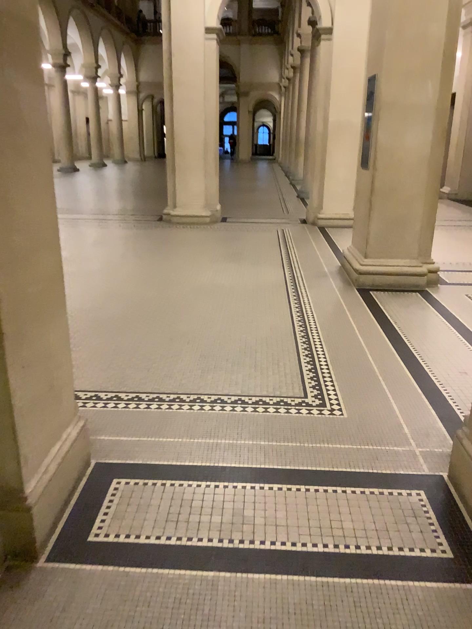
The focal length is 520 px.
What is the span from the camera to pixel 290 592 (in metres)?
1.77

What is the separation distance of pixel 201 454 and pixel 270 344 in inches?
58.3

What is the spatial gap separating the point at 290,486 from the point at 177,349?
1.70 metres

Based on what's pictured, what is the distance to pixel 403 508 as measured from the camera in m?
2.17

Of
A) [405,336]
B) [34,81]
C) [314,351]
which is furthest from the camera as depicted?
[405,336]

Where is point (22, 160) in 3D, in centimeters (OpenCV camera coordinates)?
(-71, -50, 175)

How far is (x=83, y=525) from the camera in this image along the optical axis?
2.06 meters

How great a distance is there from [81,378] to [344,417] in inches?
64.6

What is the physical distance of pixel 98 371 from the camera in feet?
11.2

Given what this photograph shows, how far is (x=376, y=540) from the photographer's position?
6.56 feet

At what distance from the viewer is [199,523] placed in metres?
2.09

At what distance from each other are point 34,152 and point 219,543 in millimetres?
1580

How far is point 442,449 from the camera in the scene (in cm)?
257

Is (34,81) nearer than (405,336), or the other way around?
(34,81)

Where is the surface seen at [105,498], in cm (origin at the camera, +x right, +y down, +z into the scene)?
(-55, 81, 221)

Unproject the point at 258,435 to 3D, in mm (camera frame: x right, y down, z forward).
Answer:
(120, 663, 2715)

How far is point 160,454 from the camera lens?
253 centimetres

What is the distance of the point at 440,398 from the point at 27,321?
237 centimetres

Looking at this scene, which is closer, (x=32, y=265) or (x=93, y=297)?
(x=32, y=265)

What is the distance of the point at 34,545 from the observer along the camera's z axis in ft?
6.19

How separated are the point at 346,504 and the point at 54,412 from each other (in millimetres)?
1271

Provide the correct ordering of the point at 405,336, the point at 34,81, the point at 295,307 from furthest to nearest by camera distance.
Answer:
1. the point at 295,307
2. the point at 405,336
3. the point at 34,81
